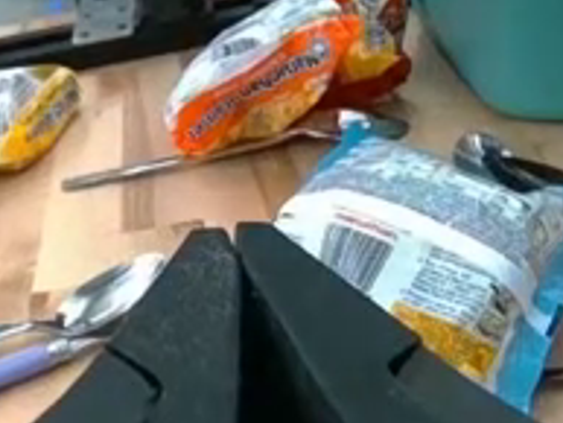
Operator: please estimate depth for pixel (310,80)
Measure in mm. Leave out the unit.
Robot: 551
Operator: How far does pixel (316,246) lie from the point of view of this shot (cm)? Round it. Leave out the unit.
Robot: 36
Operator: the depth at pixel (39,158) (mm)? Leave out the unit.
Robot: 578
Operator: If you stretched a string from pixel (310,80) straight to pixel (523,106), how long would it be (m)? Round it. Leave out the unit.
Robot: 0.12
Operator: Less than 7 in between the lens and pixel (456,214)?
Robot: No.
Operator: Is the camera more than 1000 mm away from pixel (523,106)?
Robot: No.
